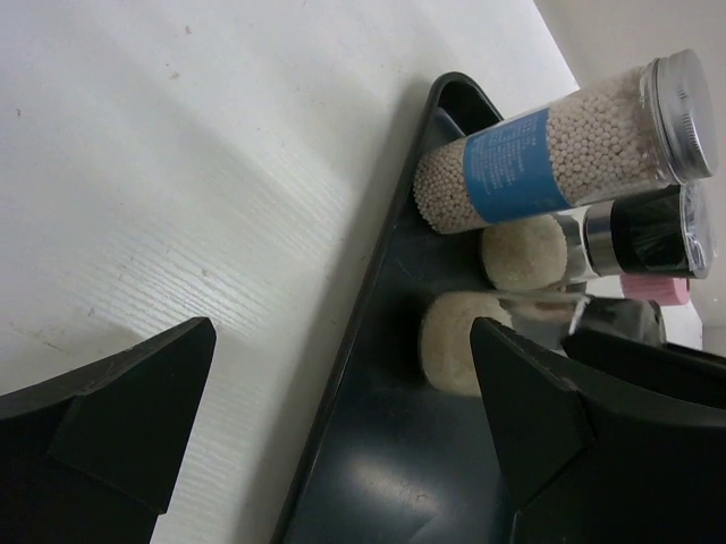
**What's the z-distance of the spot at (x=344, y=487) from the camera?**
Looking through the camera, the spot at (x=344, y=487) is about 22.7 cm away.

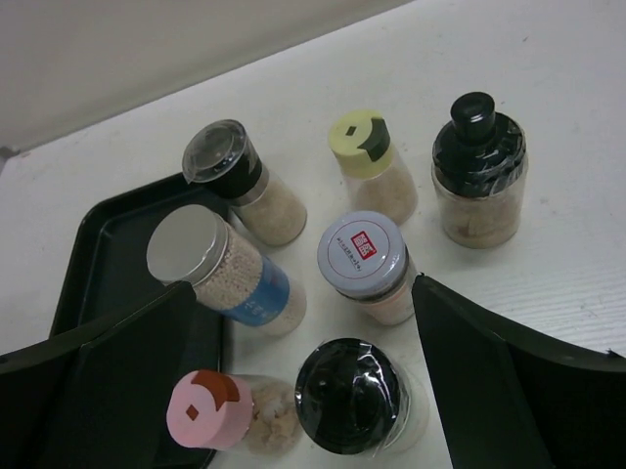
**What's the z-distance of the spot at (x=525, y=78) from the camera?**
Looking through the camera, the spot at (x=525, y=78) is about 39.0 cm away.

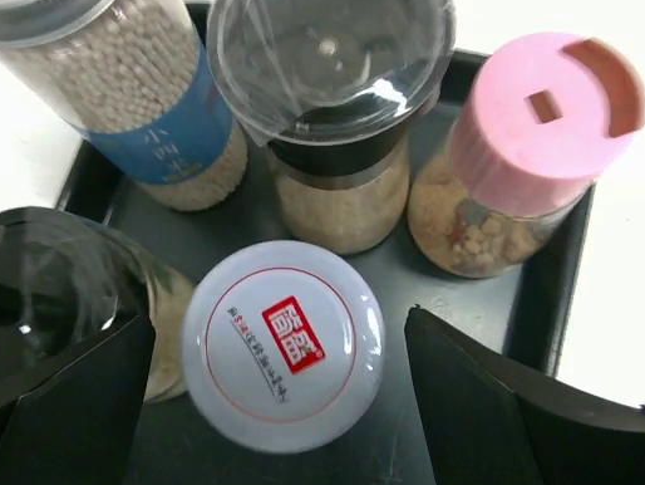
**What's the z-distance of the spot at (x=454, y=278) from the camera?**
Looking through the camera, the spot at (x=454, y=278) is about 23.9 cm away.

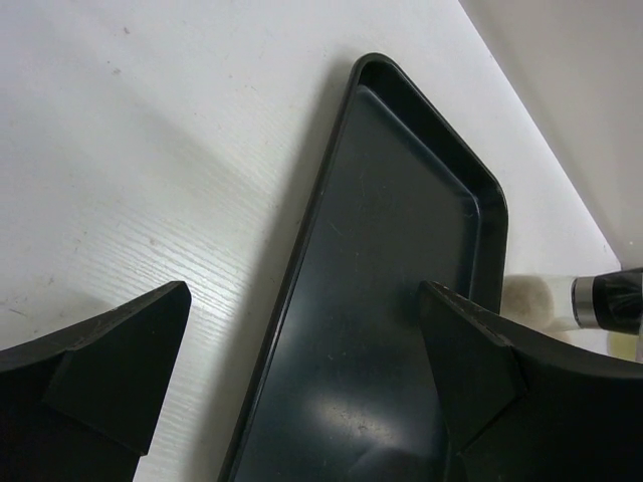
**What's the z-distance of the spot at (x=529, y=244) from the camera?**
Looking through the camera, the spot at (x=529, y=244) is about 49.9 cm away.

